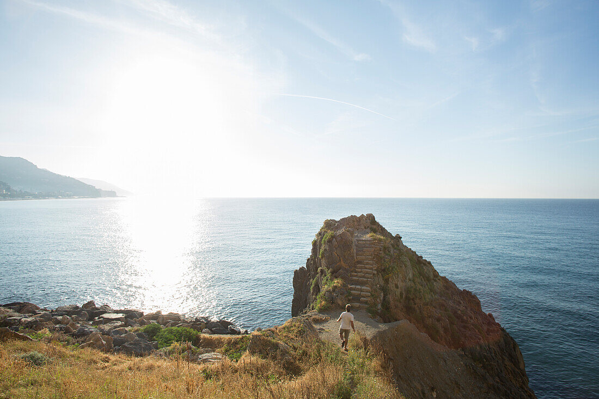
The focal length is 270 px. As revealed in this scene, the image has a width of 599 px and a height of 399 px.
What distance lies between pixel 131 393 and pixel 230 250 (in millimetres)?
62002

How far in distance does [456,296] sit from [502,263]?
37.5 m

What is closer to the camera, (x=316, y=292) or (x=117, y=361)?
(x=117, y=361)

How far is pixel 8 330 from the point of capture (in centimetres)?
1459

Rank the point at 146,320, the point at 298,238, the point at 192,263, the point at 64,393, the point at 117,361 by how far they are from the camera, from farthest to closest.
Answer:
1. the point at 298,238
2. the point at 192,263
3. the point at 146,320
4. the point at 117,361
5. the point at 64,393

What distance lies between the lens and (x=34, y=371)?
888cm

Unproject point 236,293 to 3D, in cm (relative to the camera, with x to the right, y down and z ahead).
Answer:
(-958, 1435, 4138)

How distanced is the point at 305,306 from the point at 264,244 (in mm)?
43255

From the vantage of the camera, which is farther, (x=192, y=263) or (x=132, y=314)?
(x=192, y=263)

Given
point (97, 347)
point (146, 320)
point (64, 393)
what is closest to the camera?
point (64, 393)

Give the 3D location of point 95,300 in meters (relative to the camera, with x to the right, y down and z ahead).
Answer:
(-28.59, 14.08, 37.97)

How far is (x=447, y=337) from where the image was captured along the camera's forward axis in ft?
63.0

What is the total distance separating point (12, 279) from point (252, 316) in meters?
42.0

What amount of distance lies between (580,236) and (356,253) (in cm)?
9303

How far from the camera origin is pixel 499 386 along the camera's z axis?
57.7ft

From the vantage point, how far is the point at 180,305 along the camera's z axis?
125 ft

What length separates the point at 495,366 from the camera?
19.3 m

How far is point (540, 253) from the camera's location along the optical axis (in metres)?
58.6

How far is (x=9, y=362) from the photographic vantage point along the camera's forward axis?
373 inches

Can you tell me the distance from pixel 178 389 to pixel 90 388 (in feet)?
7.57

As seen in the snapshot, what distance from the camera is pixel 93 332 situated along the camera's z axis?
20.7m

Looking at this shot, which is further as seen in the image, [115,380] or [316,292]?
[316,292]

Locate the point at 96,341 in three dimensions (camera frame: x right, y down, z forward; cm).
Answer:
(-1330, 926, 1777)
